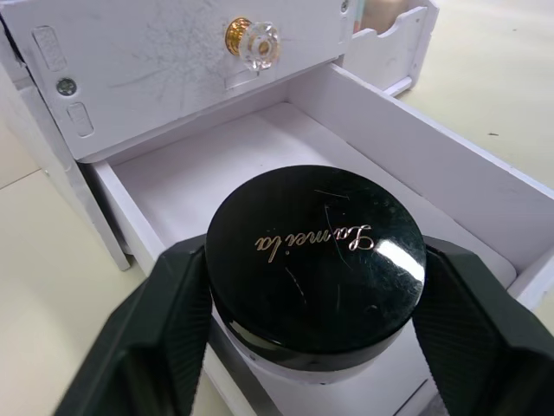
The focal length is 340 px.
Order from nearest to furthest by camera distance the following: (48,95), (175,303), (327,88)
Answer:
(175,303), (48,95), (327,88)

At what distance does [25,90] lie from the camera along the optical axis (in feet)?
0.315

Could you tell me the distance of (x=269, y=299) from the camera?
7.0 centimetres

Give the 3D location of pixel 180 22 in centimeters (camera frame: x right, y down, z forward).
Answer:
(-3.2, -6.2, 11.2)

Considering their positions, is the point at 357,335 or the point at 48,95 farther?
the point at 48,95

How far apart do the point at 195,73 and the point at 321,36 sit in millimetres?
73

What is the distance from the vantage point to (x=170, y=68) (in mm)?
118

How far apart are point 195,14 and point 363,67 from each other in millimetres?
134

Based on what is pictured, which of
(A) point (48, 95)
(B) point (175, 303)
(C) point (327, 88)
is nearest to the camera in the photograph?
(B) point (175, 303)

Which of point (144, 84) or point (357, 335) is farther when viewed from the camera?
point (144, 84)

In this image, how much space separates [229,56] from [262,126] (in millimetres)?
77

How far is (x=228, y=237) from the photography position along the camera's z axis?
79 mm

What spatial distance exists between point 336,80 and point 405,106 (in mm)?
43

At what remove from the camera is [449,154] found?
155 millimetres

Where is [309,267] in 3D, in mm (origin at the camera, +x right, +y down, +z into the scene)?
(7, 13, 74)

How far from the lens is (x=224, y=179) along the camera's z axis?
18.1cm

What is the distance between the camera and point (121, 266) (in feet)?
0.520

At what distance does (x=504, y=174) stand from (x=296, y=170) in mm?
102

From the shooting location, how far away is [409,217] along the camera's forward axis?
0.082 m

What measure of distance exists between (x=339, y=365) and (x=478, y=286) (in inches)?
1.24

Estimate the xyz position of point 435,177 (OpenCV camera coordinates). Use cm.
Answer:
(7.9, -1.5, 16.6)

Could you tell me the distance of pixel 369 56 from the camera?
0.215 meters

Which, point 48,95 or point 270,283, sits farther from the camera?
point 48,95
